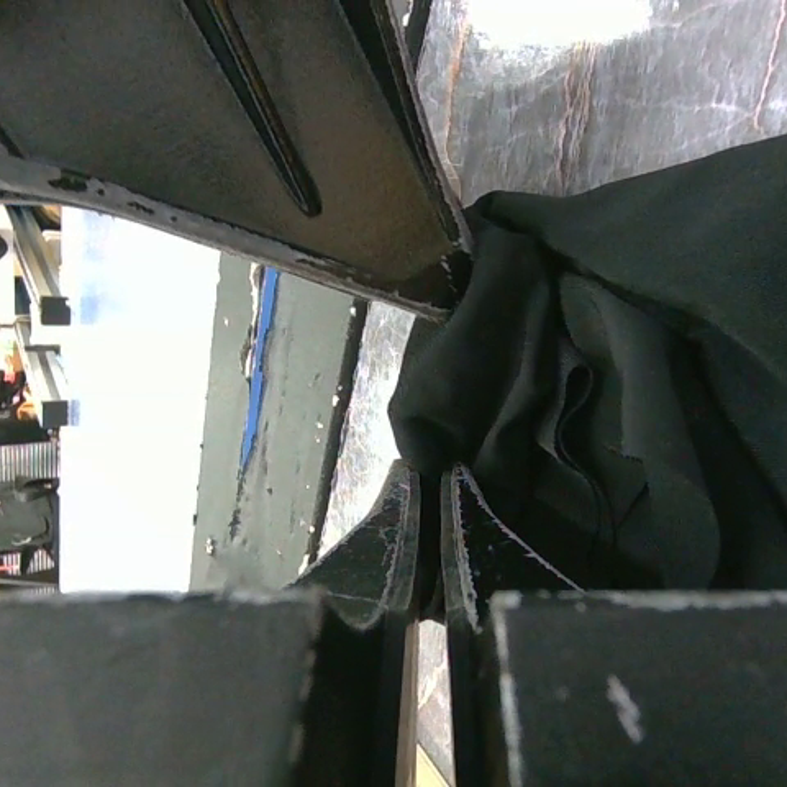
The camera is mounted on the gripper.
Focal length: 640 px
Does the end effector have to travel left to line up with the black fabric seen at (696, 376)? No.
